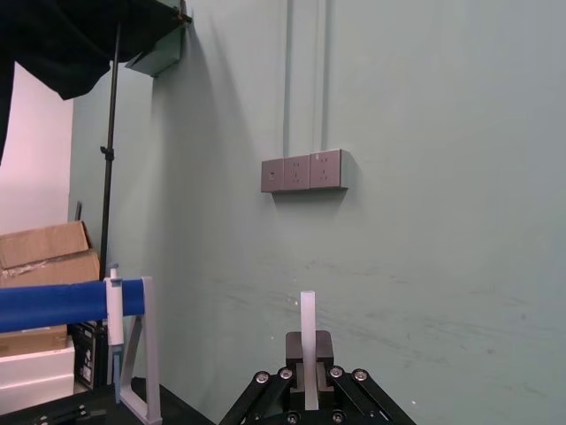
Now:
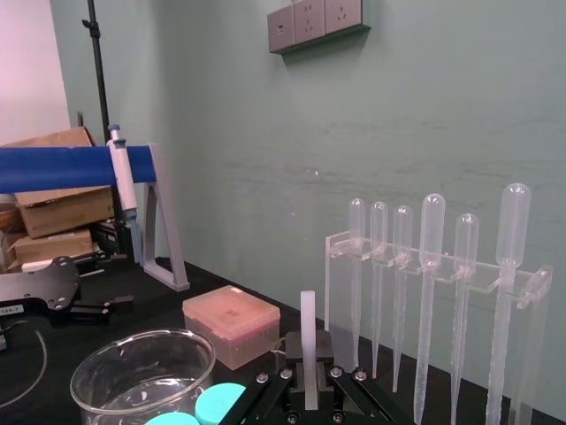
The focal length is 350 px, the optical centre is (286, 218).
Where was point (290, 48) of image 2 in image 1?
[279, 191]
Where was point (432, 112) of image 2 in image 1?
[398, 268]
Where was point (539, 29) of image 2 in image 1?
[479, 219]
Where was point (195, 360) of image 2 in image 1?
out of view
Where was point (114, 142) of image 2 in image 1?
[111, 281]
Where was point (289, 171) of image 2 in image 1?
[271, 297]
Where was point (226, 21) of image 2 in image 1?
[226, 156]
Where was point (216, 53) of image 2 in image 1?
[214, 179]
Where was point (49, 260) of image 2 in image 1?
[17, 356]
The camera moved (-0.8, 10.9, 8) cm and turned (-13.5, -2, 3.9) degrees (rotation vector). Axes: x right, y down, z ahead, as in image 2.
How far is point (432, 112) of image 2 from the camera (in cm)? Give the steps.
Match in image 1: (398, 268)
Lens distortion: small
Without the rotation = (398, 268) rotated by (13.5, 2, -3.9) degrees = (412, 177)
Shift in y = 177 - 112 = 65 px
Pixels from centre = 177 - 218 = -41 px
Depth = (focal length · move down - pixels from centre · move ahead) / shift = (350 · 10.9 - (-41) · 8) / 65 = (3815 - (-328)) / 65 = 4143 / 65 = 63.7 cm
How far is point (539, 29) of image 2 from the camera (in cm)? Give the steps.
Match in image 1: (479, 219)
Lens distortion: small
Without the rotation = (479, 219) rotated by (13.5, 2, -3.9) degrees = (499, 120)
Shift in y = 120 - 29 = 91 px
Pixels from centre = 120 - 218 = -98 px
Depth = (focal length · move down - pixels from centre · move ahead) / shift = (350 · 10.9 - (-98) · 8) / 91 = (3815 - (-784)) / 91 = 4599 / 91 = 50.5 cm
